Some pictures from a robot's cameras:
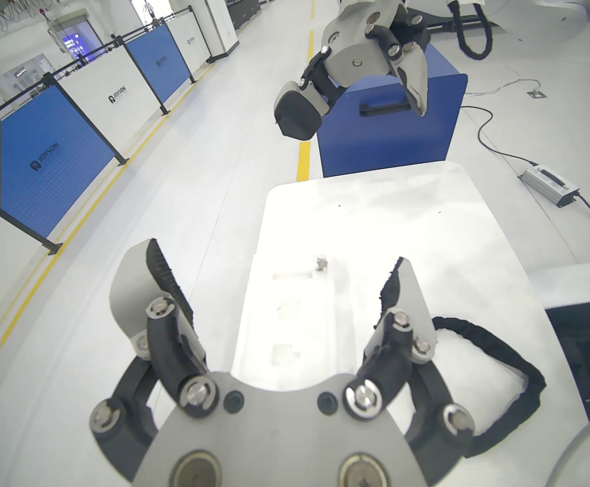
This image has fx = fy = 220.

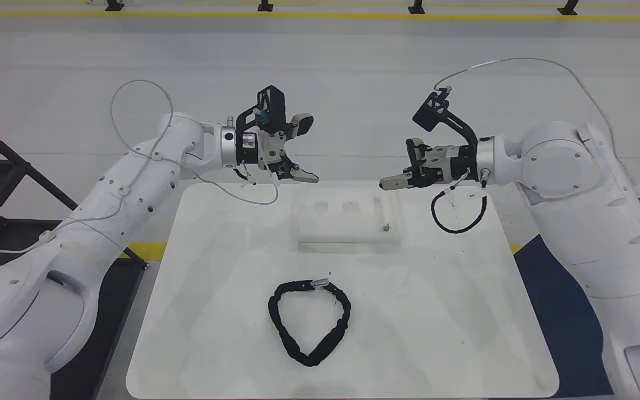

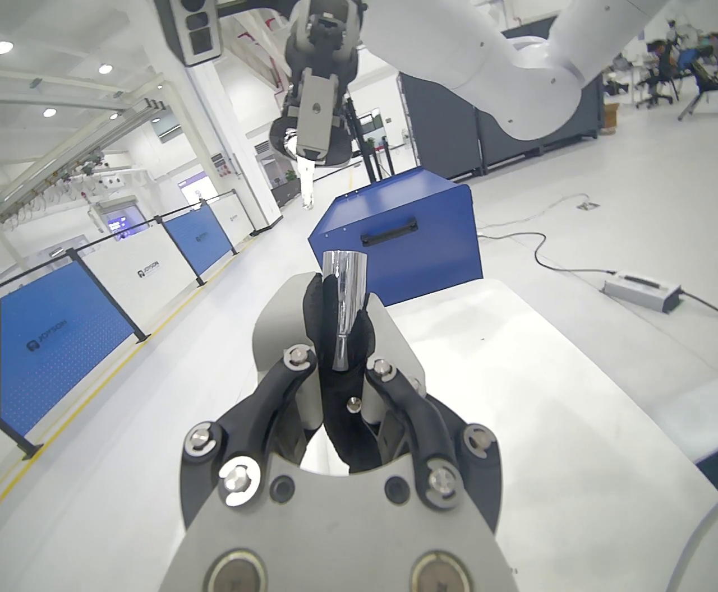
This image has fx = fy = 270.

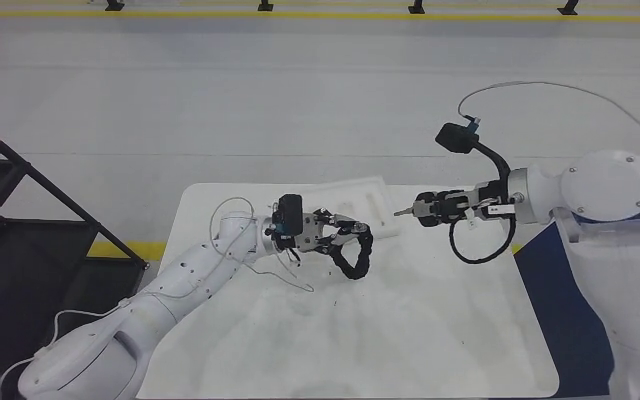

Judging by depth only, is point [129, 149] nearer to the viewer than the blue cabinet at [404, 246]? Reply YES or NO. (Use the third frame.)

NO

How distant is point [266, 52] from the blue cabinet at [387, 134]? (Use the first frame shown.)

approx 5.08 metres

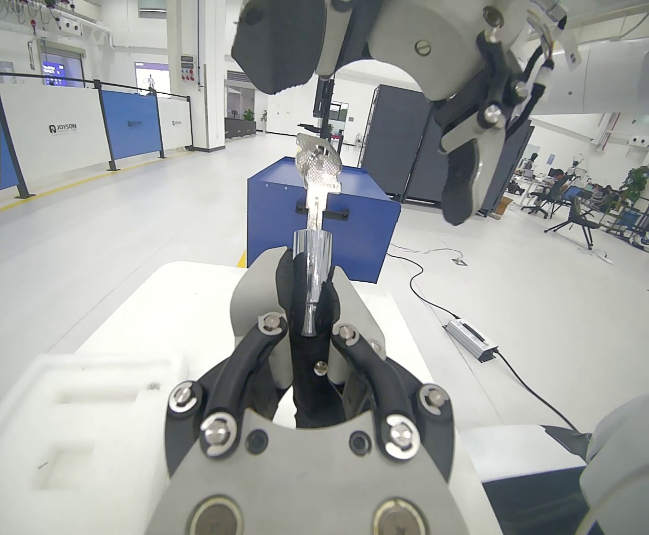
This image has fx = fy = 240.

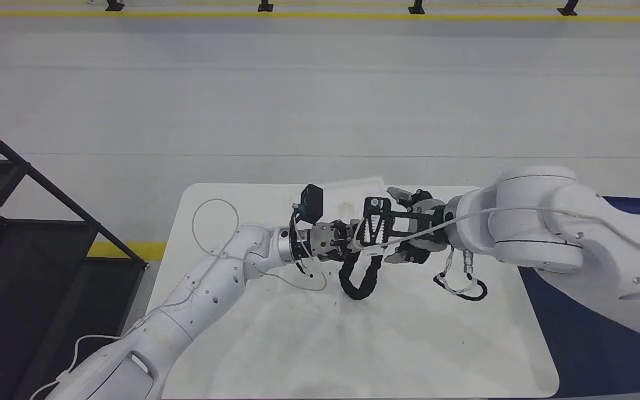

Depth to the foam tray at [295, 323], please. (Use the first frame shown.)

It's about 0.45 metres away.

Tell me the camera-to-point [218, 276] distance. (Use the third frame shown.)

The camera is 4.43 metres from point [218, 276].

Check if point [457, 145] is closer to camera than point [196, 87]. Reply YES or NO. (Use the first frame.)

YES

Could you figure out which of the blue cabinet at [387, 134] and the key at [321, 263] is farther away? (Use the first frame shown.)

That would be the blue cabinet.

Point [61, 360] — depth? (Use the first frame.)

I'd estimate 1.33 metres.

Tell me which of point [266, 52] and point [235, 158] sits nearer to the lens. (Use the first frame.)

It's point [235, 158].

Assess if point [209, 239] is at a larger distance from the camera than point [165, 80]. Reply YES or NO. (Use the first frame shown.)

NO

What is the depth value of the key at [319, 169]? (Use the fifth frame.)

About 0.13 metres.

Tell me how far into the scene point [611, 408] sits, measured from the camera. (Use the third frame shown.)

It's 0.30 metres away.

